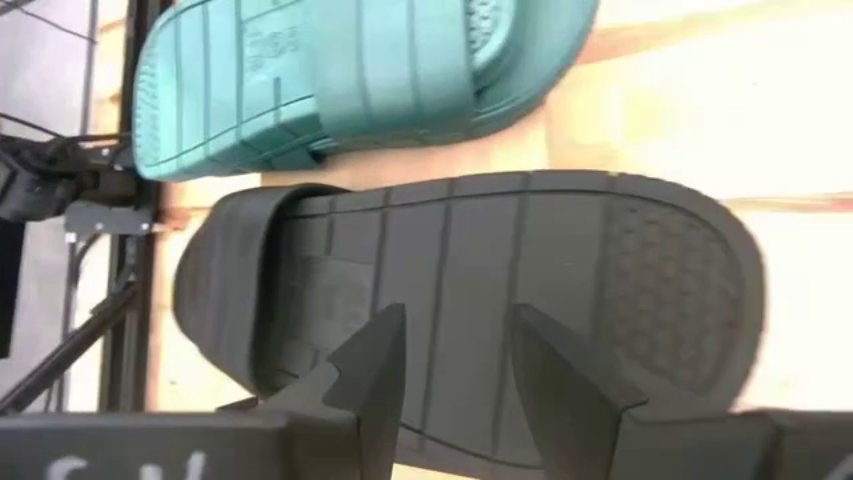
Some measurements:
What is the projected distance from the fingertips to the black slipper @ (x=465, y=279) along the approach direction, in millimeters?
51
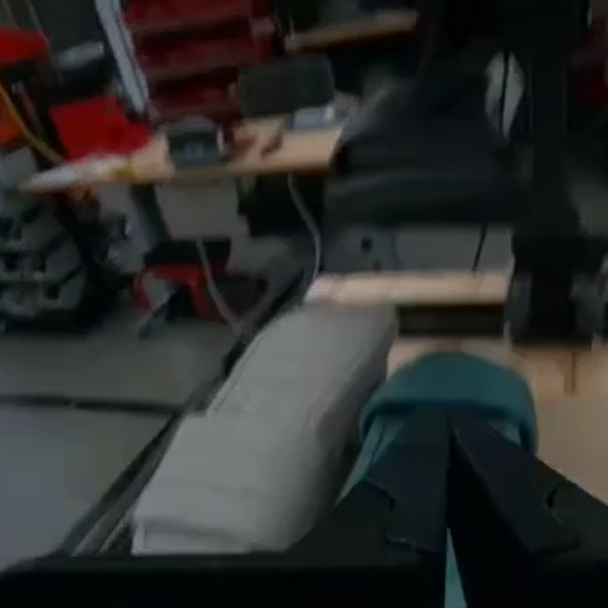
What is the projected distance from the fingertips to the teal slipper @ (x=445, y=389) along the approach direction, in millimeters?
224
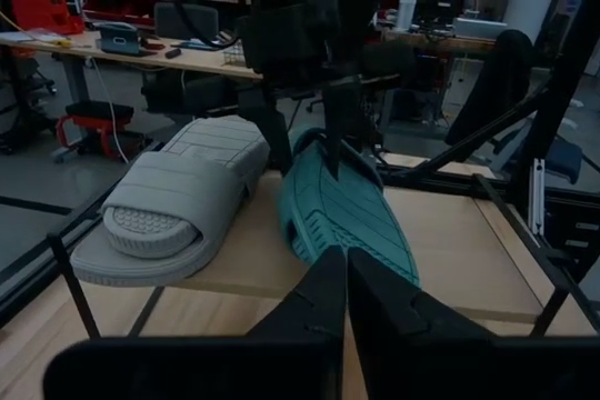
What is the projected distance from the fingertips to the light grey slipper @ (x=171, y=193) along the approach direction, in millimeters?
200
